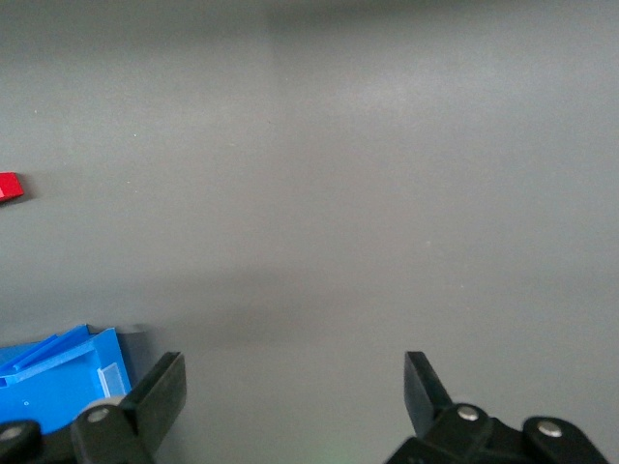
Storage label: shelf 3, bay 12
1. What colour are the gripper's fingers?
Black
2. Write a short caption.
A robot gripper hovers over a mostly bare surface with a few items at the left edge.
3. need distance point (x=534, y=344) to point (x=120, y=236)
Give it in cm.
66.6 cm.
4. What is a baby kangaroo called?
A joey
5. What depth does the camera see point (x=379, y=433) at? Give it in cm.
63.0 cm.
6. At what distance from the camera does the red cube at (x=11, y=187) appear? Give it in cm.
54.6 cm.
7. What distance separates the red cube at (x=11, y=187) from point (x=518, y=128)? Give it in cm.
73.5 cm.
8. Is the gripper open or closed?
Open
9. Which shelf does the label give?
The label gives shelf 3.
